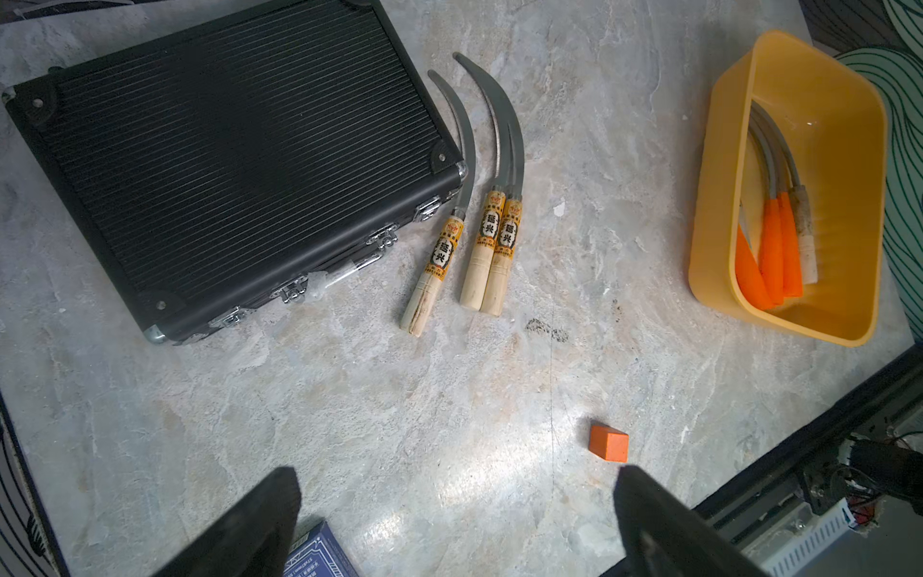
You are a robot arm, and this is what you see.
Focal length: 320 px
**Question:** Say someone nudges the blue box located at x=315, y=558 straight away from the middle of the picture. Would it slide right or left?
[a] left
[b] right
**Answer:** [a]

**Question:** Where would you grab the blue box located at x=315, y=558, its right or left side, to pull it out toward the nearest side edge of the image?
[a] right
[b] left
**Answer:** [b]

